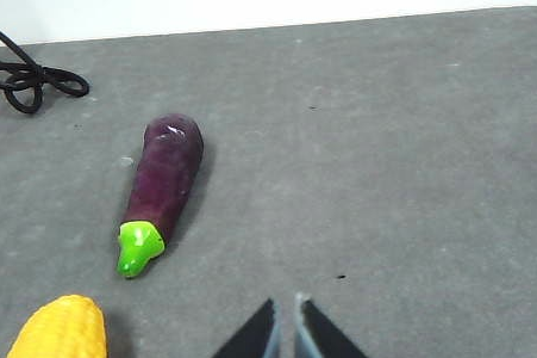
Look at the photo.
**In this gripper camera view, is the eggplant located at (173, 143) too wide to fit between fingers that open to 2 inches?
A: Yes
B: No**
B

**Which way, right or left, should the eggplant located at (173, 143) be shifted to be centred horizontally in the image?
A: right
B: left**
A

